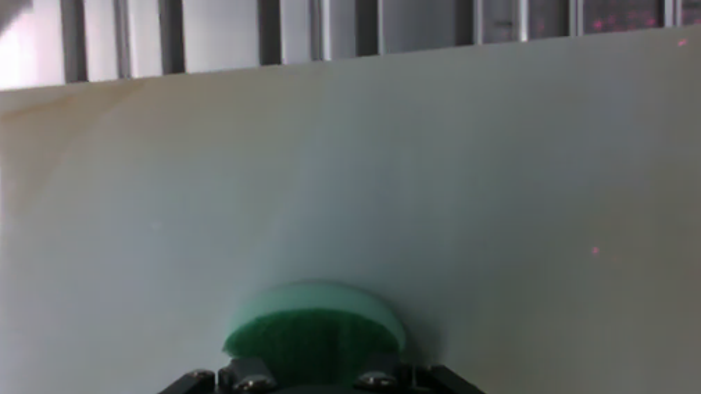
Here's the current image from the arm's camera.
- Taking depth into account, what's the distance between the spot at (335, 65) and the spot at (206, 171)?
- It comes to 69 millimetres.
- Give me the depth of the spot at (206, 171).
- I'd estimate 258 millimetres.
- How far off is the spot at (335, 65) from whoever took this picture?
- I'd estimate 256 millimetres.
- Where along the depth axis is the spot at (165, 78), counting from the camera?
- The depth is 254 millimetres.
